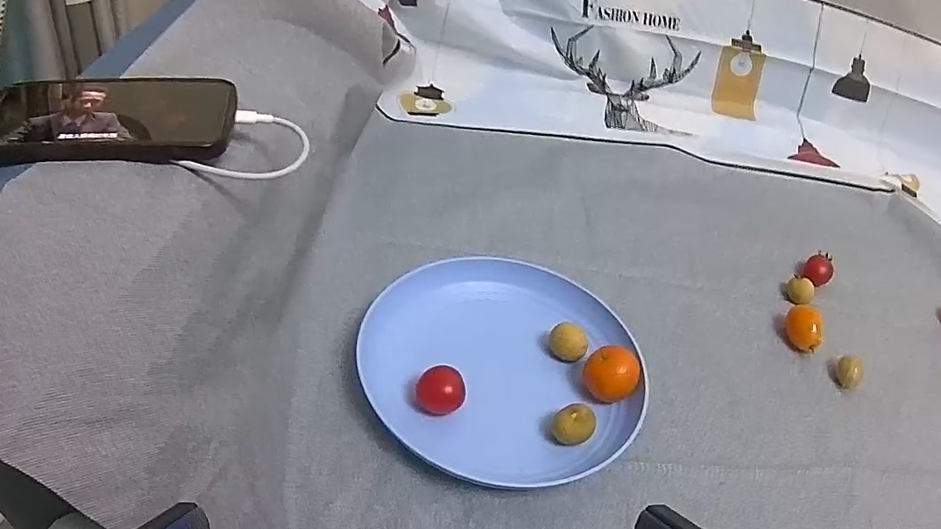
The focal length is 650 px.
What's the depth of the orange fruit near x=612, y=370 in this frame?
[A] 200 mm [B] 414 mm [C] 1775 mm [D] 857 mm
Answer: [B]
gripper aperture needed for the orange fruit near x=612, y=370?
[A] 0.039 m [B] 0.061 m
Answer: [A]
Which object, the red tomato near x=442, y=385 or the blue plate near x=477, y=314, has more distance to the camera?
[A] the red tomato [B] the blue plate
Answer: [B]
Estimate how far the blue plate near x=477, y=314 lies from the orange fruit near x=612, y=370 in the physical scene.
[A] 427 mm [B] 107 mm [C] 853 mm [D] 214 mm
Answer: [B]
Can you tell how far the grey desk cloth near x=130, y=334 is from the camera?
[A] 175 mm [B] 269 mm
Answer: [B]
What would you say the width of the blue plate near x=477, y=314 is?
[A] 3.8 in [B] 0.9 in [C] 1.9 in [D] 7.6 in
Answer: [D]
